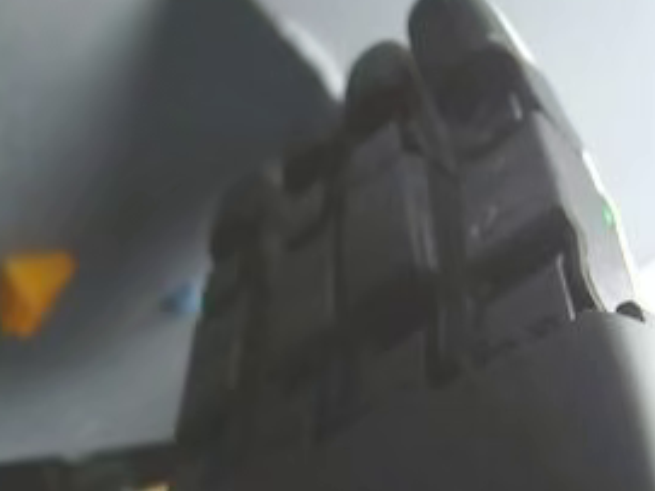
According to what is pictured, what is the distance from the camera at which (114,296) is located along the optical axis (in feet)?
1.368

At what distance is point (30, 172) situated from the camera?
29.9 centimetres

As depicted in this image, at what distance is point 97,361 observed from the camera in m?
0.467

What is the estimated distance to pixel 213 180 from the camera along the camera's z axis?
14.98 inches

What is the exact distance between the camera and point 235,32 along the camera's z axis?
0.306m

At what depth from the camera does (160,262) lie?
41.7cm

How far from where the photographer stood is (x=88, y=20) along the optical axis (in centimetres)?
25.7

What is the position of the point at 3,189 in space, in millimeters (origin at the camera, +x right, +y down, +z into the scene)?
(-124, -22, 297)

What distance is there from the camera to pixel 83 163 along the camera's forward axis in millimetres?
314

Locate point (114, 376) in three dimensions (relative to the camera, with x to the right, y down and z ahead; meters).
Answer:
(-0.138, 0.085, 0.501)

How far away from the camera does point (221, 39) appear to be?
0.304 meters

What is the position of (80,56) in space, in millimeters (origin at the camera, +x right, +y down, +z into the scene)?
(-83, -64, 268)
